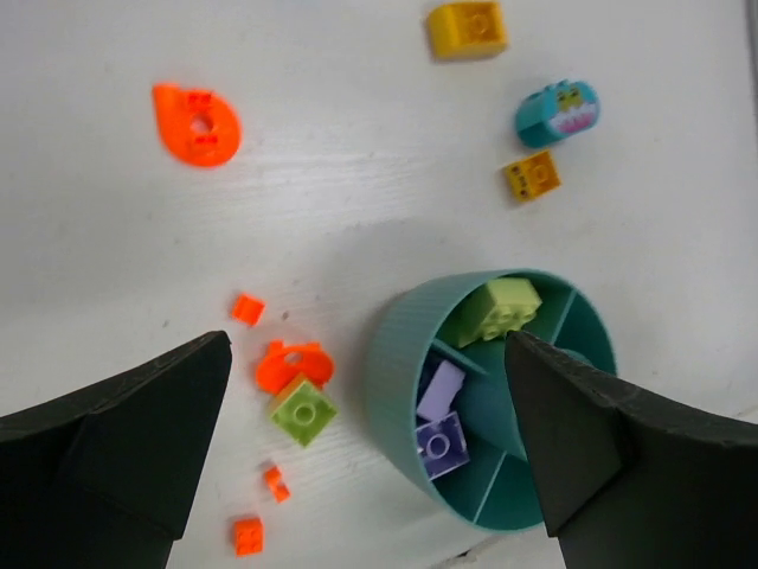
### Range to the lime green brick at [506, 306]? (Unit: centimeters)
about 25.6 cm

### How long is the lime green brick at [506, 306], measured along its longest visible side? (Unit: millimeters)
about 57 mm

